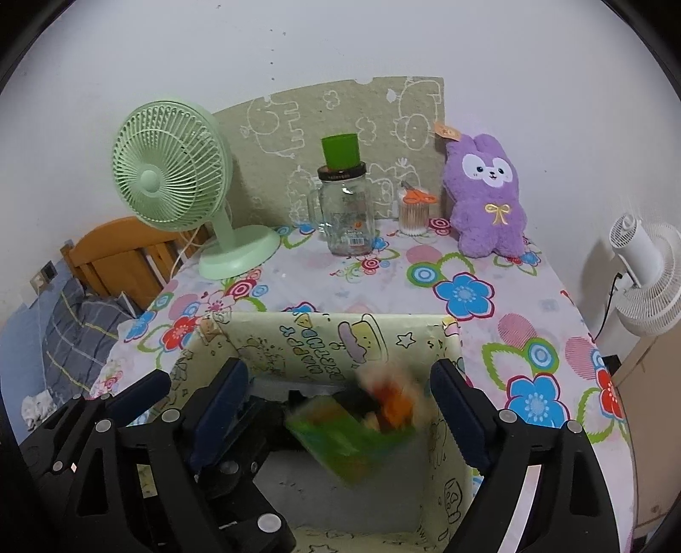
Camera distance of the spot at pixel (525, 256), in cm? 35.4
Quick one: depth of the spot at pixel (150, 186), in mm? 271
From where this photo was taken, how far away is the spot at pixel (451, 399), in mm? 88
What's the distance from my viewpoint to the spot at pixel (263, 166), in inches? 18.9
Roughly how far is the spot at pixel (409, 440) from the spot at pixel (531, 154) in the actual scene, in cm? 54.0
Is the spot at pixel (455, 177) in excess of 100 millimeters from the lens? yes
